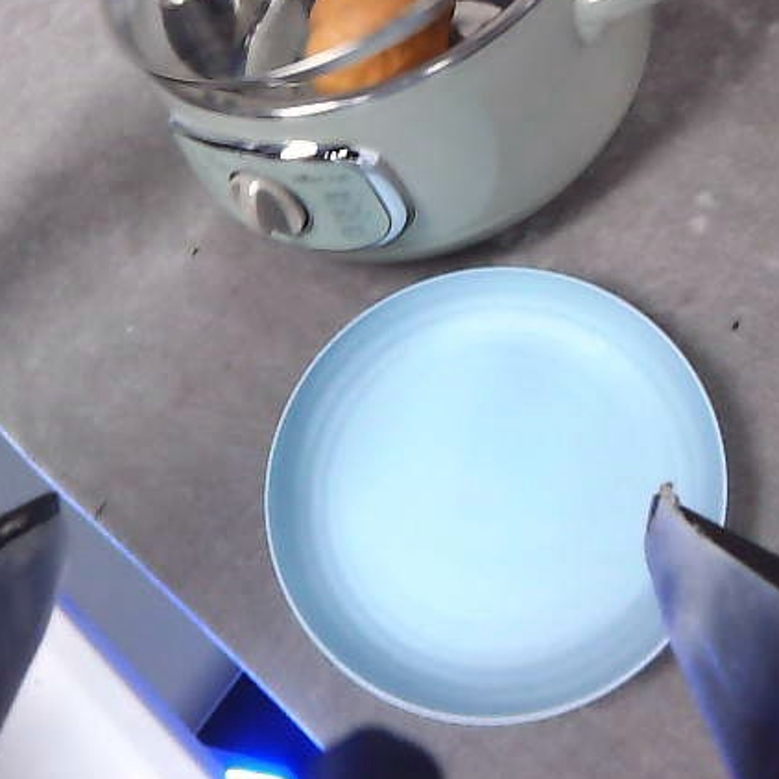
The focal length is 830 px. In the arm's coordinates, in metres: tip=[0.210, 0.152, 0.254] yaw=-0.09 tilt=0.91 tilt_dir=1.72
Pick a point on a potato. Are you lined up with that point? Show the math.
Potato: at (379, 13)
Spot straight below the gripper: (526, 698)
Offset right in the picture ~ -0.032 m
Offset up in the picture ~ 0.282 m
Picture right, in the arm's axes = (cos(yaw), sin(yaw)) = (cos(-0.09), sin(-0.09)) = (0.996, -0.090)
Picture up, in the arm's axes = (-sin(yaw), cos(yaw)) = (0.090, 0.996)
Move = offset right * picture right + offset up * picture up = -0.032 * (0.996, -0.090) + 0.282 * (0.090, 0.996) = (-0.006, 0.284) m
Goal = tip + move = (0.210, 0.152) + (-0.006, 0.284) = (0.204, 0.436) m
Distance to move = sqrt((-0.006)**2 + 0.284**2) = 0.284 m
Lined up (within 0.02 m)? 0.284 >= 0.02, so no
